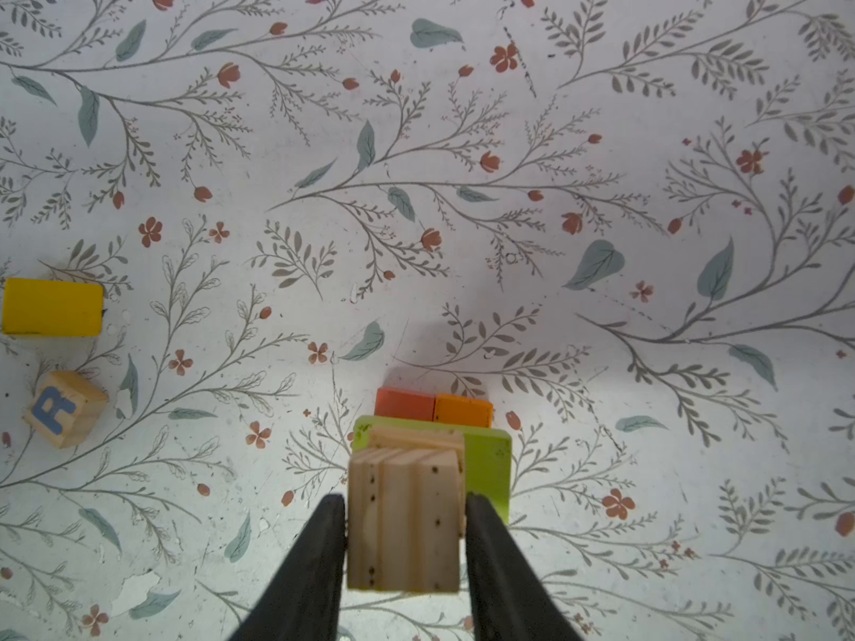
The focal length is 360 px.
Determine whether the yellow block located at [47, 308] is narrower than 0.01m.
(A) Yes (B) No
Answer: (B) No
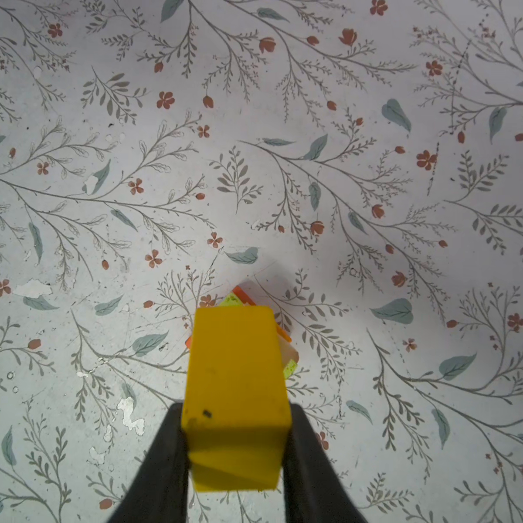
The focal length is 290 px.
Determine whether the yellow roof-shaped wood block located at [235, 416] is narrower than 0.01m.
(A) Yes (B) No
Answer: (B) No
